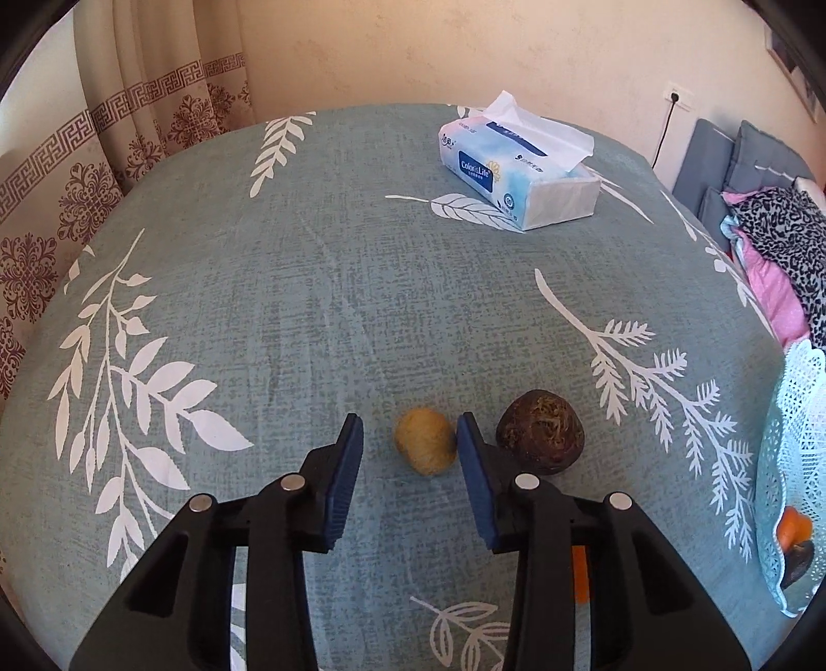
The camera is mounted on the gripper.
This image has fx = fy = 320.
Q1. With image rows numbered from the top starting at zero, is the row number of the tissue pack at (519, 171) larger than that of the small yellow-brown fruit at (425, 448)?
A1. No.

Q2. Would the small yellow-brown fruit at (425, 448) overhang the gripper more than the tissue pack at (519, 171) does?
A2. No.

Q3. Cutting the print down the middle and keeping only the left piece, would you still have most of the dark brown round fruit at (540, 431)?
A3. No.

